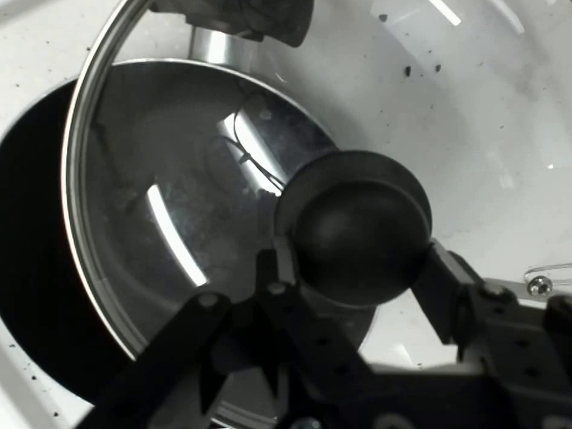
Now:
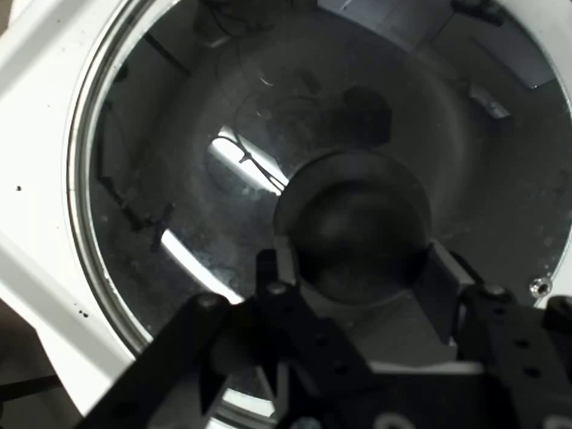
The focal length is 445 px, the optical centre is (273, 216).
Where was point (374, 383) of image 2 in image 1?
on the gripper
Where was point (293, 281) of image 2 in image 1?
on the gripper
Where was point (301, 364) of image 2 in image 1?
on the gripper
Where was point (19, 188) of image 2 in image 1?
out of view
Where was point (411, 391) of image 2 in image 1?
on the gripper
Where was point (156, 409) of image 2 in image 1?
on the gripper
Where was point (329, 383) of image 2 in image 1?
on the gripper
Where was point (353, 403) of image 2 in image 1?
on the gripper
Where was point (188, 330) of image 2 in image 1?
on the gripper
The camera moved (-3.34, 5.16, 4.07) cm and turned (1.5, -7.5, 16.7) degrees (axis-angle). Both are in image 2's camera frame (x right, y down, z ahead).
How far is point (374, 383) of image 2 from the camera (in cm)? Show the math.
In image 1: it moves with the camera, so can't triangulate
Estimated depth ~ 8.3 cm
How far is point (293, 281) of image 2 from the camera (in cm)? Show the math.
In image 1: it moves with the camera, so can't triangulate
Estimated depth ~ 13.2 cm
